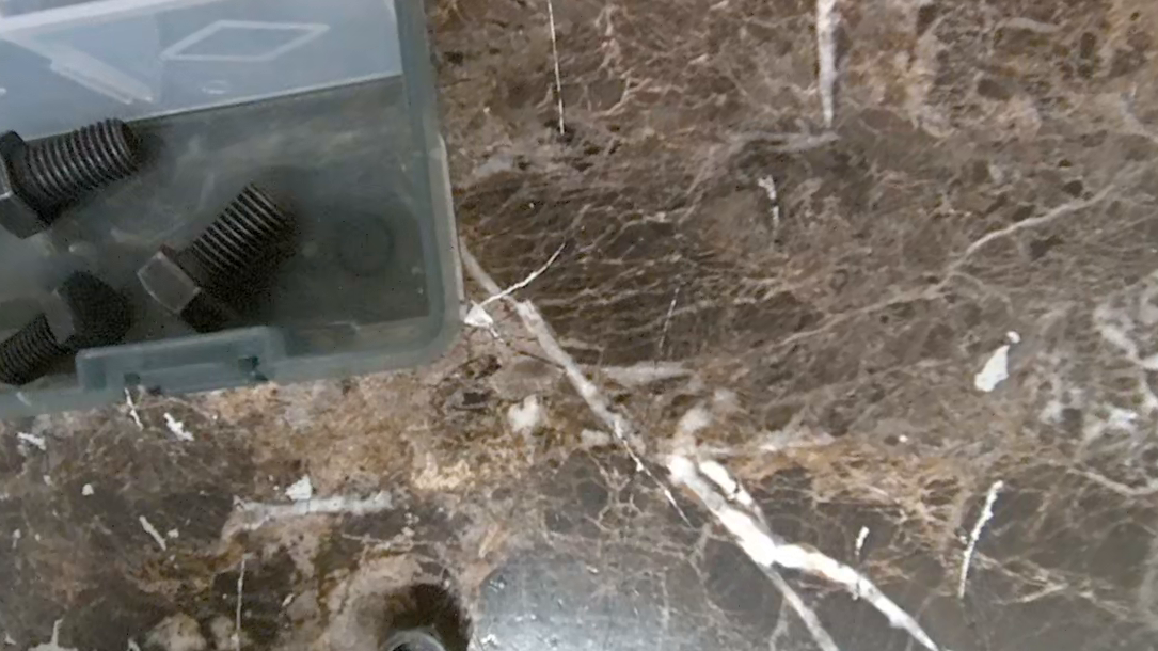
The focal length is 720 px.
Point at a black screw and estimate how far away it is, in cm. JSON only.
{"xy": [208, 281], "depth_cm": 16.9}
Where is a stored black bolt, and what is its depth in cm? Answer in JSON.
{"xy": [30, 178], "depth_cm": 17.2}
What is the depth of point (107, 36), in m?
0.138
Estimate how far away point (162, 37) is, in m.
0.141
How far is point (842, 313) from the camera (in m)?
0.176
